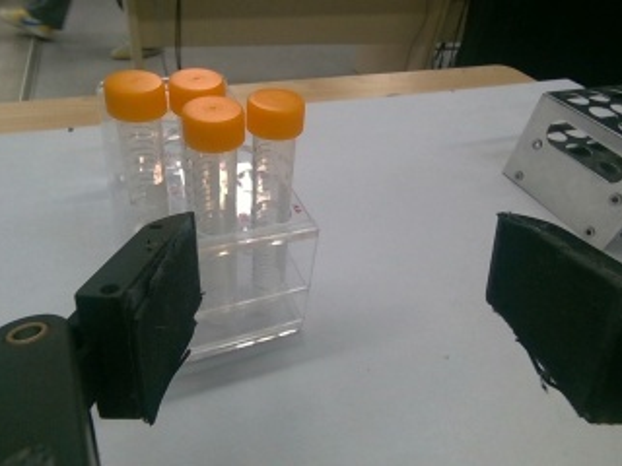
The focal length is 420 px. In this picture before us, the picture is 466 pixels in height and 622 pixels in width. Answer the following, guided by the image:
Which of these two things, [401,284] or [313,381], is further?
[401,284]

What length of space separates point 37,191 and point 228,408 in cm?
20.4

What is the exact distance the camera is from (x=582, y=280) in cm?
7.5

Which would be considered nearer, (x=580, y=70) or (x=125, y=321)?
(x=125, y=321)

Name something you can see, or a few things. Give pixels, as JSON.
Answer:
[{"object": "clear rack", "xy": [249, 292]}]

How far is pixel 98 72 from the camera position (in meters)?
1.966

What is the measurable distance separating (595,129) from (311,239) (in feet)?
0.764

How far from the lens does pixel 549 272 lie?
8.3cm

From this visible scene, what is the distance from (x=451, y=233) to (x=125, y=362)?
26.6 centimetres

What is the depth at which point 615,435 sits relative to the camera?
0.201 meters

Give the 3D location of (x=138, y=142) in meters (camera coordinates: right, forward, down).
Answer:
(-0.064, 0.154, -0.033)

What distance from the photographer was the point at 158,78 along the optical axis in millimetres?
150

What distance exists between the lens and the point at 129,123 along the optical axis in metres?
0.147

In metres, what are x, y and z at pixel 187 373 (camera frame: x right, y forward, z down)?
(-0.058, 0.197, 0.066)

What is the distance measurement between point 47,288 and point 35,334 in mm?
190

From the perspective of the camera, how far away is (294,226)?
6.94 inches

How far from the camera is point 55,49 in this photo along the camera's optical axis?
2114mm

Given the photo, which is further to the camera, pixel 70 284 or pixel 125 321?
pixel 70 284
